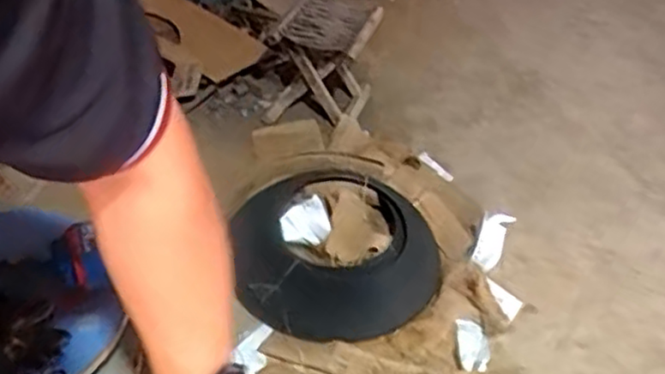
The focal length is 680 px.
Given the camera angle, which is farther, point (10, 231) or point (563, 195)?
point (563, 195)

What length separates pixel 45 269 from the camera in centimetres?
109.2

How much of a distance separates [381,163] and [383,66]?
456 millimetres

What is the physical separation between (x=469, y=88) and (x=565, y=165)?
38.1 centimetres

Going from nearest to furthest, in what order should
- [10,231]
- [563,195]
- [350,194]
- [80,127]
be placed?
[80,127], [10,231], [350,194], [563,195]

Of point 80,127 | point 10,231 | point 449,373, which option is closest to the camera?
point 80,127

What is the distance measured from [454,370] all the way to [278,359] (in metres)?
0.33

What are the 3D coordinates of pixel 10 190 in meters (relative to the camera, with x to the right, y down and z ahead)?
(-0.721, 0.009, 1.529)

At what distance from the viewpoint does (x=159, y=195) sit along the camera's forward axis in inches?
17.18

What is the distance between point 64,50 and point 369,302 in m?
1.03

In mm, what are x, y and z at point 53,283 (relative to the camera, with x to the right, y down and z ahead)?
(-446, 154, 1091)

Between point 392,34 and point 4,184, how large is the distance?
3.803 feet

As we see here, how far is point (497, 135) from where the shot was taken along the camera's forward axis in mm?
1848

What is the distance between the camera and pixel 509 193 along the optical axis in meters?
1.68

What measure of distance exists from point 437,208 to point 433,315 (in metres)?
0.29

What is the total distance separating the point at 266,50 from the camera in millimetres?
1937

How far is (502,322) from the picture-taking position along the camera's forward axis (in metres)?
1.36

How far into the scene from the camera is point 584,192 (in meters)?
1.69

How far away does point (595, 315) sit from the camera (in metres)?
1.41

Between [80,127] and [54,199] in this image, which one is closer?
[80,127]

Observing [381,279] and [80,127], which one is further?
[381,279]

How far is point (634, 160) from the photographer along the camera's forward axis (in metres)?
1.82

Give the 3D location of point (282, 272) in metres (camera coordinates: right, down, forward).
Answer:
(-0.099, 0.168, 1.342)
